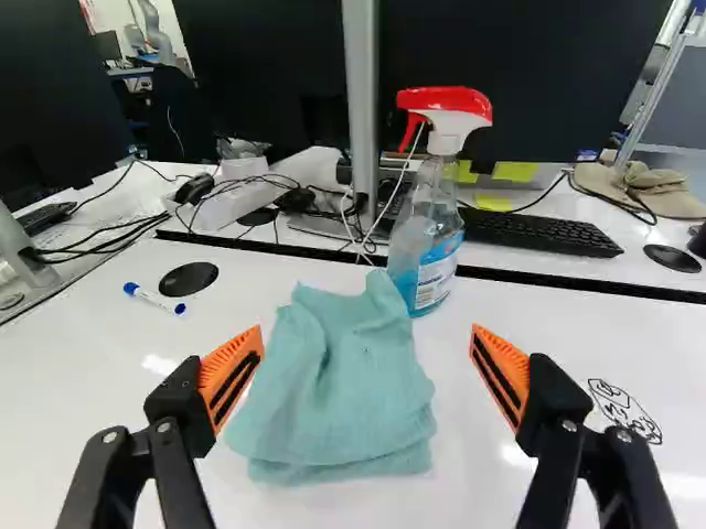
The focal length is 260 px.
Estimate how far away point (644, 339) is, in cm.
33.7
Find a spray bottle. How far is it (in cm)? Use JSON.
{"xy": [425, 243], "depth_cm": 30.4}
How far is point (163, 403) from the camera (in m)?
0.105
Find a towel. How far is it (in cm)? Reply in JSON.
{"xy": [330, 386], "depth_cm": 26.2}
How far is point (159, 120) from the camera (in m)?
2.890
